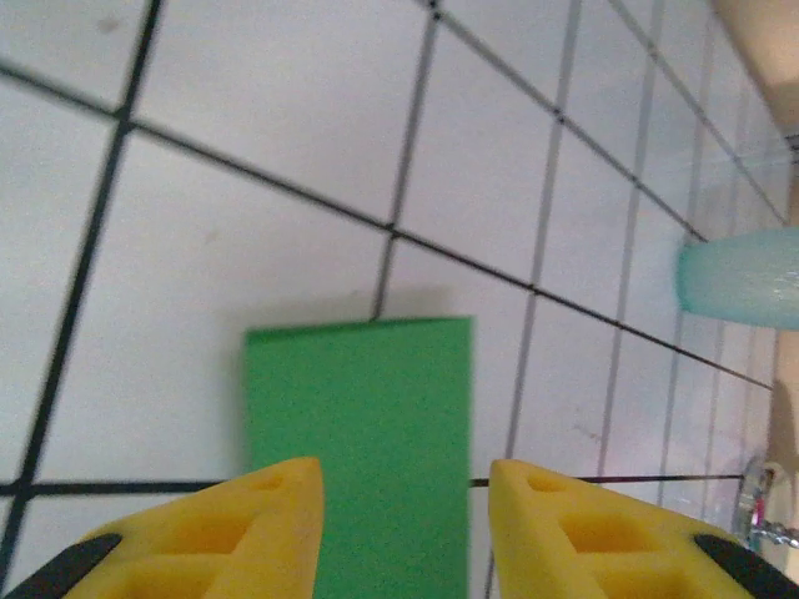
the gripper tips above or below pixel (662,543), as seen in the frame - Above.
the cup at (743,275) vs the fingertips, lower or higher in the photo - Higher.
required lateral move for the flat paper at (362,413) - Left.
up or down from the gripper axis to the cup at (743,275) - Down.
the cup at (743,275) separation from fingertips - 0.348 m.
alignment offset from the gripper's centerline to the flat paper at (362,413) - Left by 0.014 m, down by 0.039 m.
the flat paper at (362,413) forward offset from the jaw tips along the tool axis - 0.069 m.
